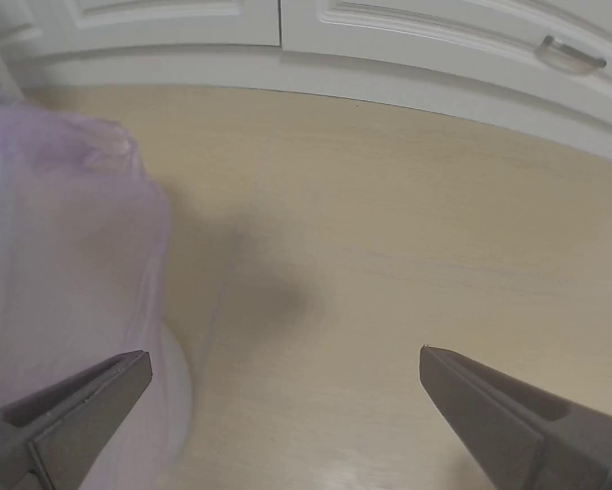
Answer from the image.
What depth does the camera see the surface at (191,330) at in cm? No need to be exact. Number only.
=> 27
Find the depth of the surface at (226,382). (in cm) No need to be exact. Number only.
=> 26
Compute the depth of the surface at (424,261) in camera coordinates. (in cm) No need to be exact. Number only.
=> 30
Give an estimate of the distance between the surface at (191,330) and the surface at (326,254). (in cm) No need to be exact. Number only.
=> 16
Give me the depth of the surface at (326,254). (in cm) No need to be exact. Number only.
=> 31
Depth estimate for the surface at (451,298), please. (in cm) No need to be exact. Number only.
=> 29
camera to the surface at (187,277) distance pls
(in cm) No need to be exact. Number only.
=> 29
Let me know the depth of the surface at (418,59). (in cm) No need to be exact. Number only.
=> 32
